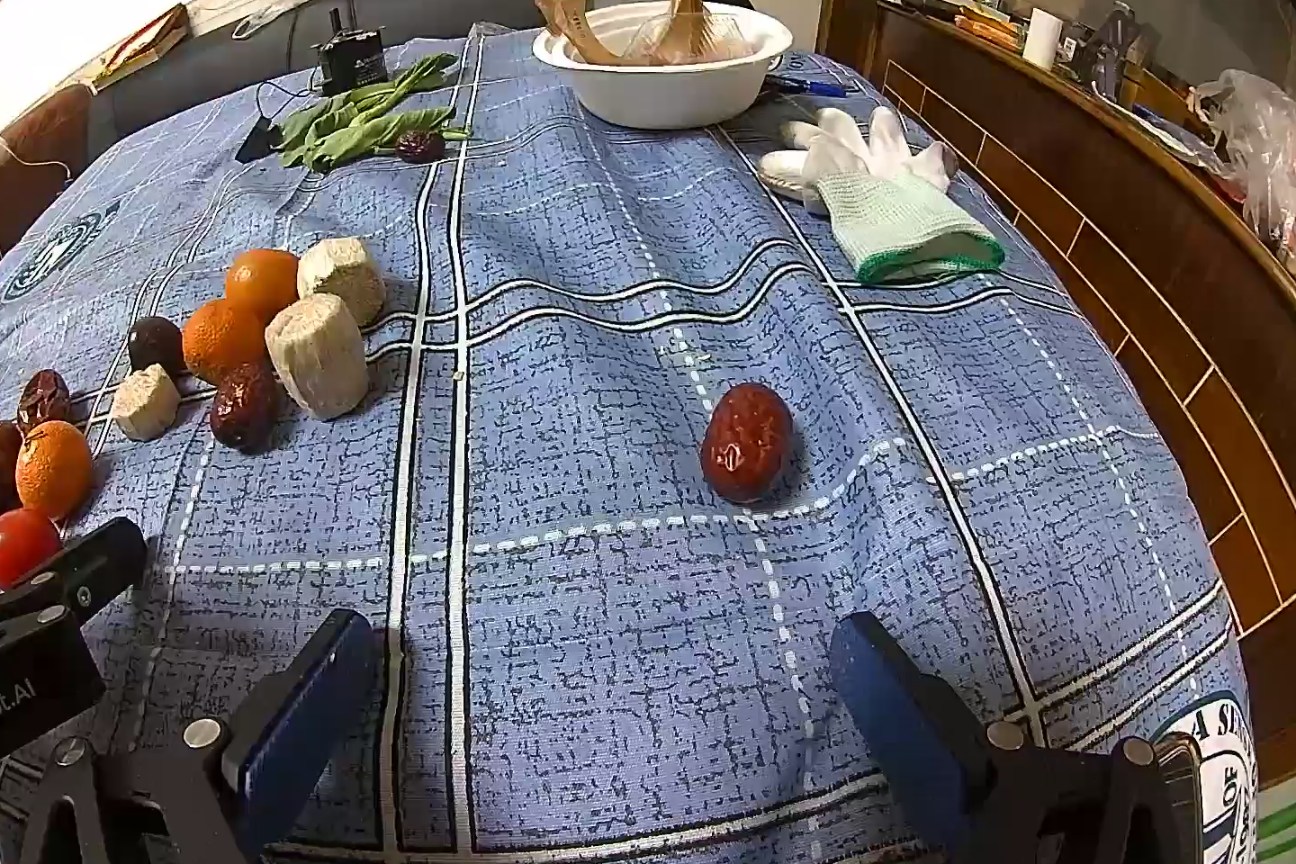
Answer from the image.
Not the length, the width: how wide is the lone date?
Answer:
2.1 cm.
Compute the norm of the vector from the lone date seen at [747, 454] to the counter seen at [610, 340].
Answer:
6.2 cm.
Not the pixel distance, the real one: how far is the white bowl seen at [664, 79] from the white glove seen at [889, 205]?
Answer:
12.5 cm.
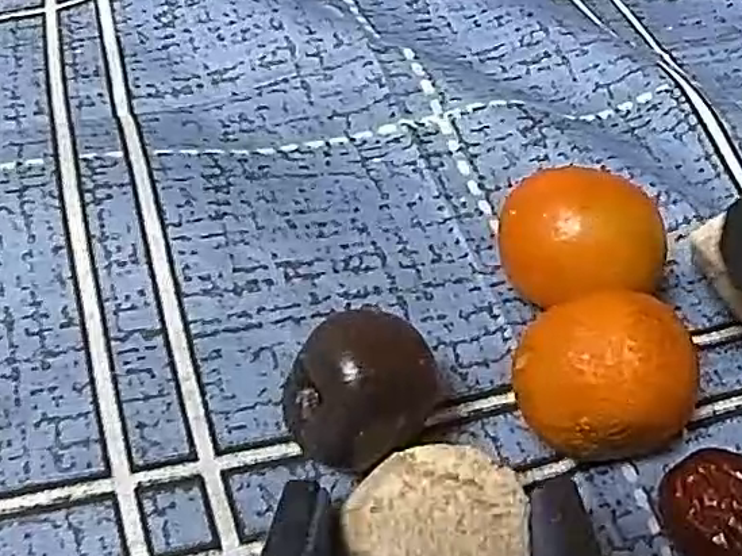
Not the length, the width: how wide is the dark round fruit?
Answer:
2.6 cm.
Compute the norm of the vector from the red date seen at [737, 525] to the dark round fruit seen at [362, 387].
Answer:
6.5 cm.
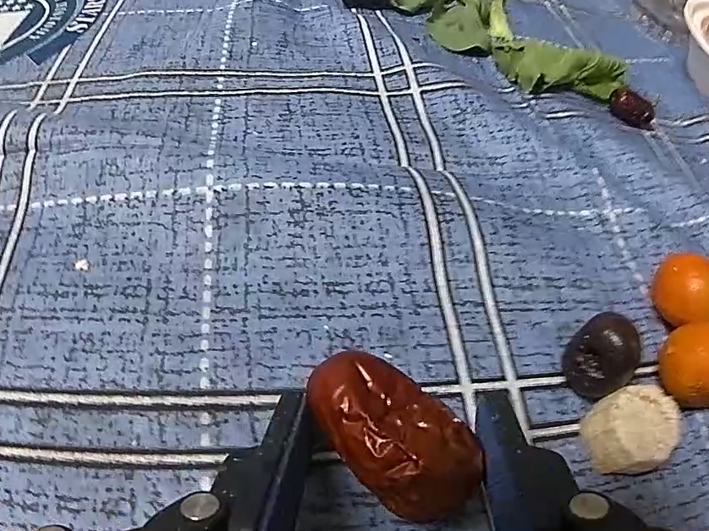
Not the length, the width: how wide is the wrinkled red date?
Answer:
2.5 cm.
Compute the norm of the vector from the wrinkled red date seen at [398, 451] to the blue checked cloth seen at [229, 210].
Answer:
9.7 cm.
